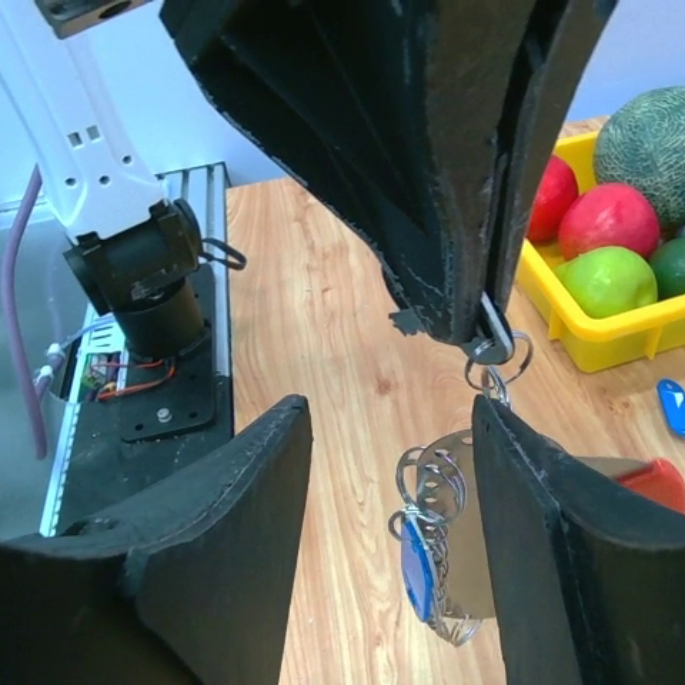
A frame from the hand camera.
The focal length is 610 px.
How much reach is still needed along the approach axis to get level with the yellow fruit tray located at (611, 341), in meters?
0.196 meters
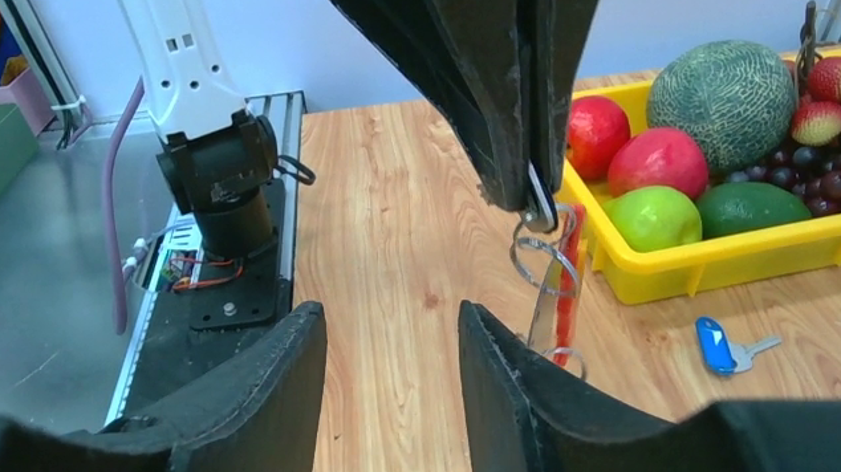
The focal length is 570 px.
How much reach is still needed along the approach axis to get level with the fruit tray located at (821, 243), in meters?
0.194 meters
